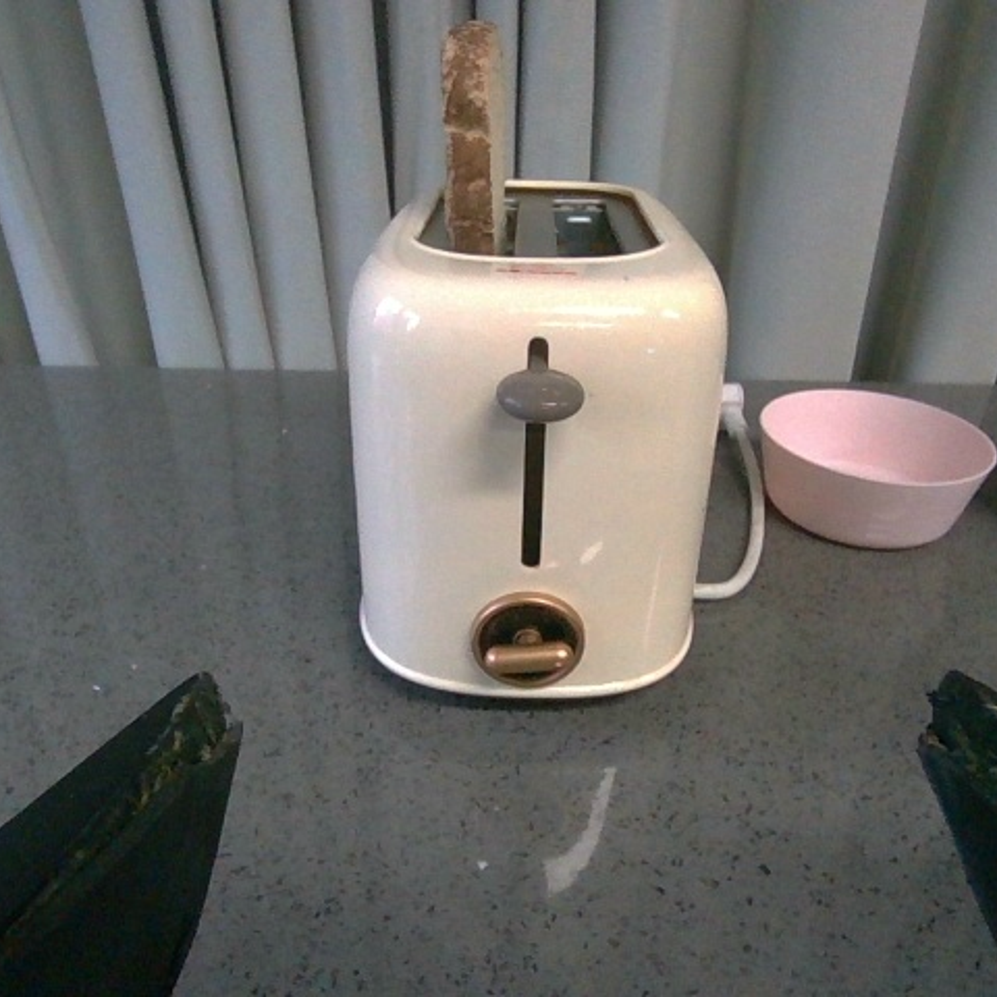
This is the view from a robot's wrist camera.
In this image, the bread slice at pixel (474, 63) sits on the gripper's left.
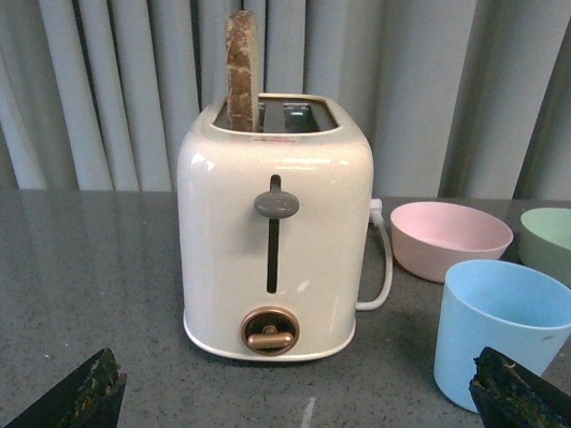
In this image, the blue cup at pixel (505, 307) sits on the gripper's right.
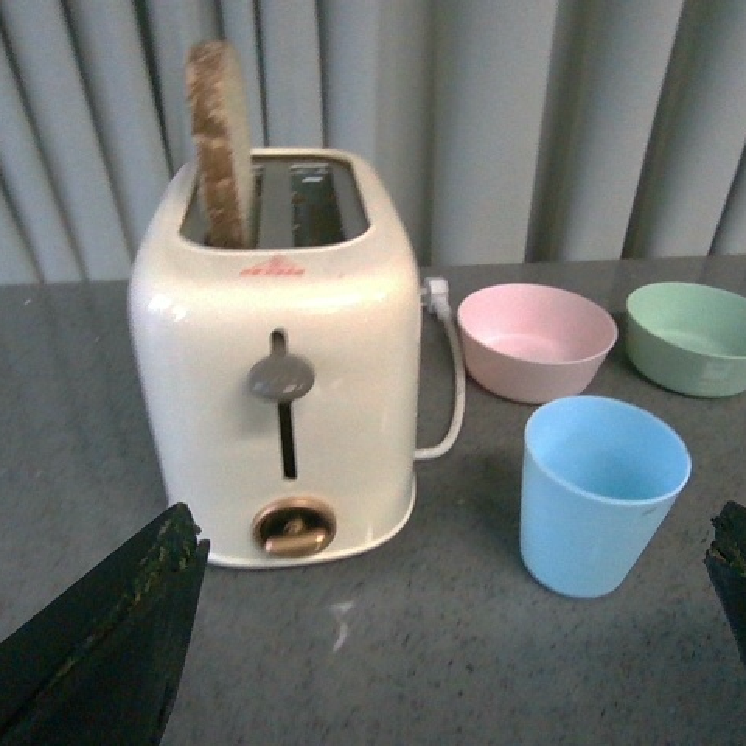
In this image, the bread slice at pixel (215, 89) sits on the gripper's left.
